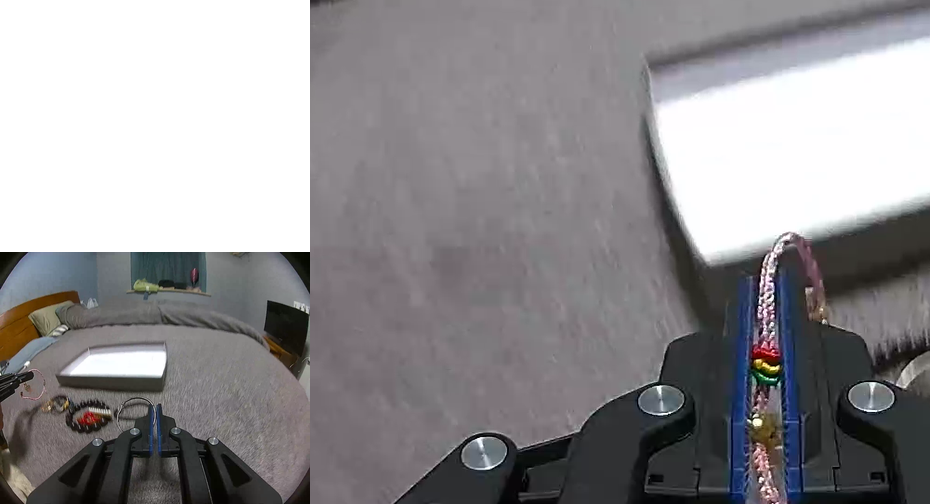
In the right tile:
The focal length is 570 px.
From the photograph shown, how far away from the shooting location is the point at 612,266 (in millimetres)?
275

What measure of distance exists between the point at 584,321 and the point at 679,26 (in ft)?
0.969

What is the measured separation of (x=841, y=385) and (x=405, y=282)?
266mm

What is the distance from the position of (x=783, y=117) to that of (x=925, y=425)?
28.4 centimetres

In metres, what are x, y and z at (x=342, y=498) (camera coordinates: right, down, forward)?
(-0.126, 0.110, 0.213)

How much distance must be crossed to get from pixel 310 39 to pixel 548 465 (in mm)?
768

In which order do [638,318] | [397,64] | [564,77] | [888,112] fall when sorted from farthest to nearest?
1. [397,64]
2. [564,77]
3. [888,112]
4. [638,318]

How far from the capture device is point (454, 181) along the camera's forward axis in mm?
353

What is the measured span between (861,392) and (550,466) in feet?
0.152

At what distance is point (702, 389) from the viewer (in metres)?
0.088

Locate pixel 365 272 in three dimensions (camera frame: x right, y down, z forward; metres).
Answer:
(-0.150, 0.017, 0.314)

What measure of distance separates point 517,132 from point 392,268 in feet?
0.423

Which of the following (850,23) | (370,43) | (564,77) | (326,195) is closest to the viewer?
(850,23)

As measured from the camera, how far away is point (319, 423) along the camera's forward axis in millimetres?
244

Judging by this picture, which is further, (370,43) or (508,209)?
(370,43)

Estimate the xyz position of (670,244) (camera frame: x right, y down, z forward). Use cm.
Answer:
(2.5, -0.4, 27.9)

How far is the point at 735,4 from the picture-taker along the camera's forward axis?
45.7cm

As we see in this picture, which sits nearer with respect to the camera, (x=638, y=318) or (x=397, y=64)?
(x=638, y=318)

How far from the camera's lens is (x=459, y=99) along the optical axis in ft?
1.420

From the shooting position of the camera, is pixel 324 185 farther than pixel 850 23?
Yes

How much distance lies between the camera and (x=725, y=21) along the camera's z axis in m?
0.437

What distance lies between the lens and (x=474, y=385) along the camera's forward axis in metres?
0.242

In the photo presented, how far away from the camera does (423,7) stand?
62.8cm
